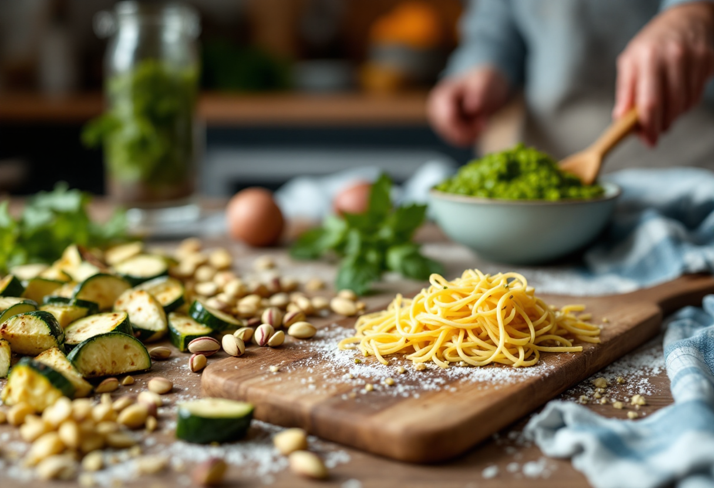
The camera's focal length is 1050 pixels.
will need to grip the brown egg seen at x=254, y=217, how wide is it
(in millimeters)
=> 49 millimeters.
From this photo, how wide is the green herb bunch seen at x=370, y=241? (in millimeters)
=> 98 millimeters.
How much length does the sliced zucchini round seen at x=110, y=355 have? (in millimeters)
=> 49 millimeters.
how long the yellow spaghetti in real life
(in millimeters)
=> 161 millimeters.
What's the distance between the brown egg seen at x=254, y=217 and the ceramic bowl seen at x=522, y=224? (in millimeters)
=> 247 millimeters.
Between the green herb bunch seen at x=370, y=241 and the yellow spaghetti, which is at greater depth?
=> The green herb bunch.
